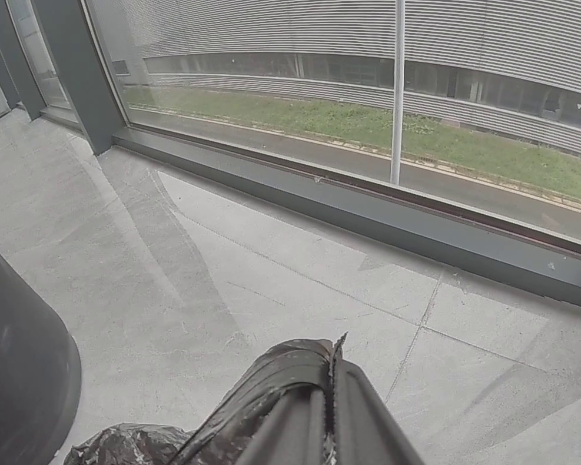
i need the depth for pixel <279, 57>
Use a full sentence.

From the viewpoint of this photo, pixel <279, 57> is 508mm away.

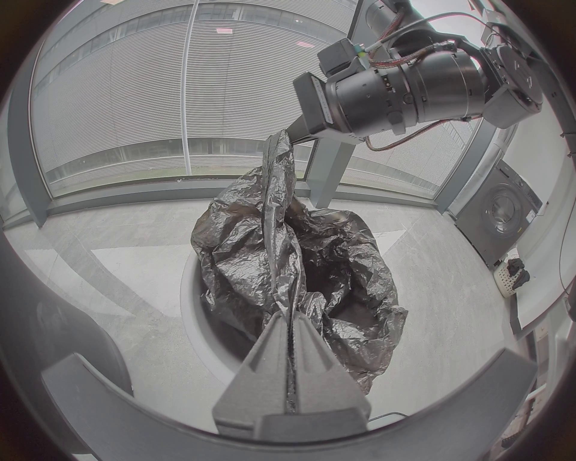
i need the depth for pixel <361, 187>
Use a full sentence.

From the viewpoint of this photo, pixel <361, 187> is 815mm away.

